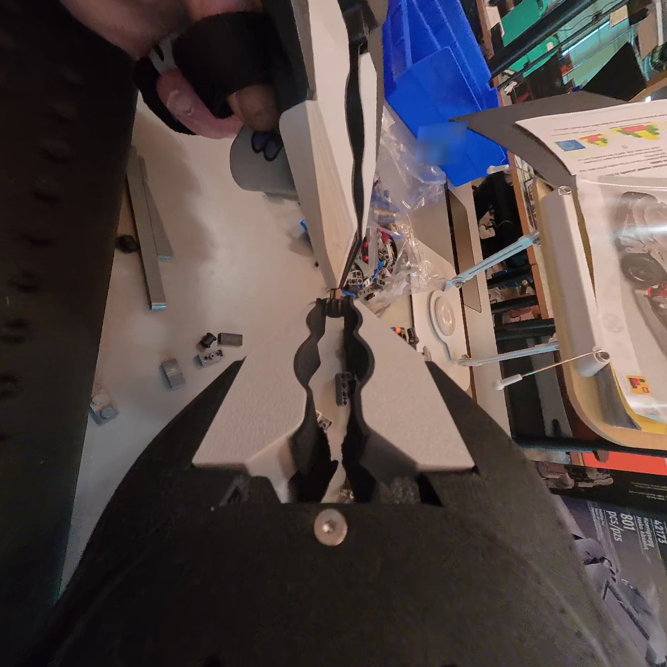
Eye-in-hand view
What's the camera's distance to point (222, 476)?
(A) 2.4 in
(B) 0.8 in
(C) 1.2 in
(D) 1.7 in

A

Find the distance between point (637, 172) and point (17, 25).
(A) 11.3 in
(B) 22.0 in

B

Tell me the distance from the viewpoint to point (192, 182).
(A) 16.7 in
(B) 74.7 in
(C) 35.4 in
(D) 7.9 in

D

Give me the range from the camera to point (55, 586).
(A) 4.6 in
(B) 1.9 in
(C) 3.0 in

A

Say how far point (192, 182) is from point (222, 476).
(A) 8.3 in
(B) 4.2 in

A

